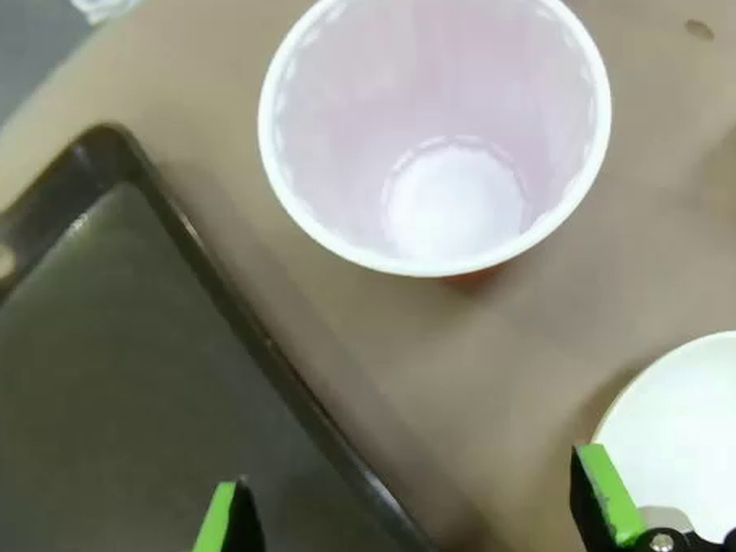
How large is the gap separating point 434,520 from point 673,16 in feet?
0.835

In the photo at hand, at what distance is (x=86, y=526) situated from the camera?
0.778 ft

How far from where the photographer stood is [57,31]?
129.0 centimetres

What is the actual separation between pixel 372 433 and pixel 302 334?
49mm

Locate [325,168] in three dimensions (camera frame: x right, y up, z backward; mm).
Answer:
(-15, 37, -197)

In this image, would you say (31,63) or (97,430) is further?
(31,63)

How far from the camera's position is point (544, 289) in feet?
0.728

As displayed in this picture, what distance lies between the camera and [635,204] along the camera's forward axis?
0.735ft

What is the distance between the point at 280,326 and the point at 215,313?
0.098ft

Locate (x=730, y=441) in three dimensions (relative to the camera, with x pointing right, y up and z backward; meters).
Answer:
(0.138, -0.065, -0.188)

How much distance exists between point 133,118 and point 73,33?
130.5 cm

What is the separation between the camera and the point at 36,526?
0.790ft

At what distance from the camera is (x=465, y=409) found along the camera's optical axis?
22.1cm

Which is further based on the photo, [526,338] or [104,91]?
[104,91]

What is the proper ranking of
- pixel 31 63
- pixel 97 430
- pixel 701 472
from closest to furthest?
pixel 701 472, pixel 97 430, pixel 31 63

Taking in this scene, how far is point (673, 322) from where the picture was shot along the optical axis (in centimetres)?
21.1

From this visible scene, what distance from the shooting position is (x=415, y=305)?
0.758ft

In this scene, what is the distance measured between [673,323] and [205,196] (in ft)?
0.688

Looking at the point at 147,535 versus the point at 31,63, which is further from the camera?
the point at 31,63

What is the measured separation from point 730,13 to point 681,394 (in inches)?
7.59

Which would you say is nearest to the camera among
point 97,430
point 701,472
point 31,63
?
point 701,472

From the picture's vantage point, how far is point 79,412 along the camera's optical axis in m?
0.245

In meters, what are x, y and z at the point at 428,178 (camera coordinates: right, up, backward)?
(0.025, 0.041, -0.240)
